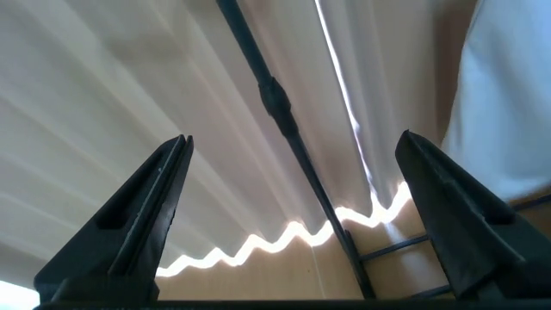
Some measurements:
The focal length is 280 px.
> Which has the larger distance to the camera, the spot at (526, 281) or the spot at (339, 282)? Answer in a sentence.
Ranking the spot at (526, 281) and the spot at (339, 282) by depth, the farther comes out as the spot at (339, 282).
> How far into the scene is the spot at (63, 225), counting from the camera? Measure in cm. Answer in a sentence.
The z-distance from the camera to the spot at (63, 225) is 95.2 cm.
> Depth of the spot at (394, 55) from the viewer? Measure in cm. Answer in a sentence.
The camera is separated from the spot at (394, 55) by 65.1 cm.
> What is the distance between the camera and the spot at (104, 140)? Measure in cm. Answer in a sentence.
In this image, the depth of the spot at (104, 140) is roughly 71.8 cm.
